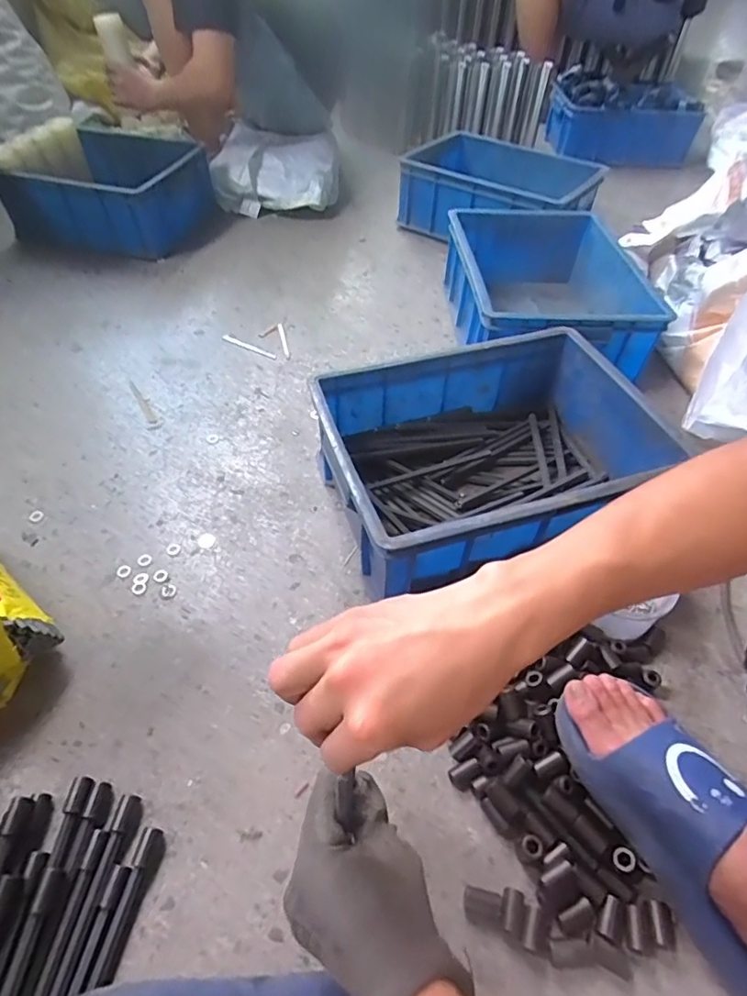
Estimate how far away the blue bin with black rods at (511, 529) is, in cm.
70.0
